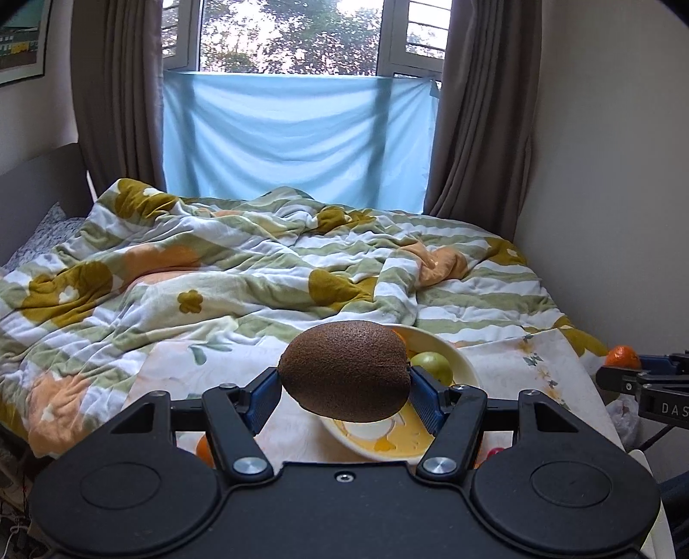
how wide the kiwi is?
Something like 5.3 centimetres.
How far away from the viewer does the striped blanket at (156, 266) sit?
Roughly 79.1 centimetres.
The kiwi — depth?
It's about 12.2 centimetres away.
